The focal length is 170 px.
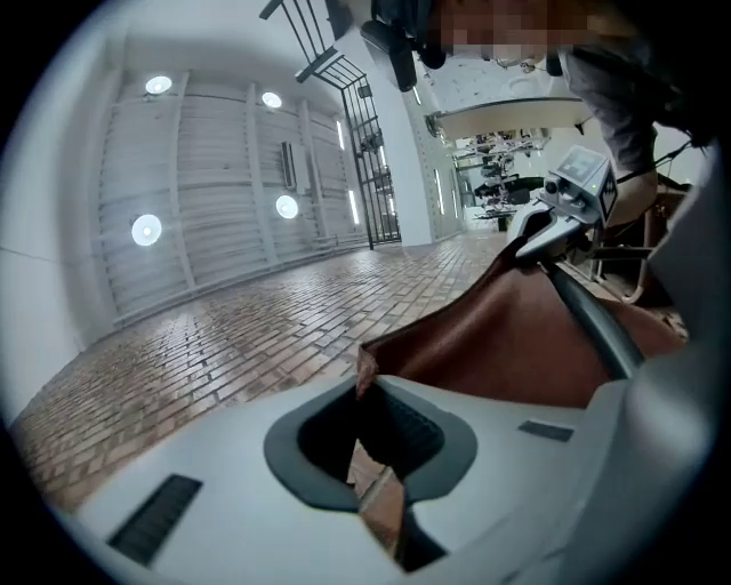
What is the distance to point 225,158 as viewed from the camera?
2838 mm

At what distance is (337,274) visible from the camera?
162.4 cm

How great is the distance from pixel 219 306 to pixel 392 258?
184.3cm

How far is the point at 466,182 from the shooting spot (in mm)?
5749

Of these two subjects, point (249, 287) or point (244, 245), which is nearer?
point (249, 287)

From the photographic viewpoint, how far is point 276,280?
6.850 feet

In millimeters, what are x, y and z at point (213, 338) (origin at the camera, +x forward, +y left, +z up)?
(633, 703, -232)

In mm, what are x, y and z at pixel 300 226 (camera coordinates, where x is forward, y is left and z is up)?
(4694, 1846, 1809)

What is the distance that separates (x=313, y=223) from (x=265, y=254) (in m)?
1.837

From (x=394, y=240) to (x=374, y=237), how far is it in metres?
0.744

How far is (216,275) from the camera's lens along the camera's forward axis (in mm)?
2998

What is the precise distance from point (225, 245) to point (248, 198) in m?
1.308

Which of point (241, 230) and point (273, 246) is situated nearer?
point (241, 230)

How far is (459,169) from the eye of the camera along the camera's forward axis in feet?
18.901

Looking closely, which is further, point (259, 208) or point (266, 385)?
point (259, 208)

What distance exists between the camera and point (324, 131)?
4.878 meters

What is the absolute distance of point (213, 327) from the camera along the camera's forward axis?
785mm

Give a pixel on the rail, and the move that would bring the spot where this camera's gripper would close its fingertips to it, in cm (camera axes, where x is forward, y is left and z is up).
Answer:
(366, 149), offset (351.0, -3.1, 355.2)
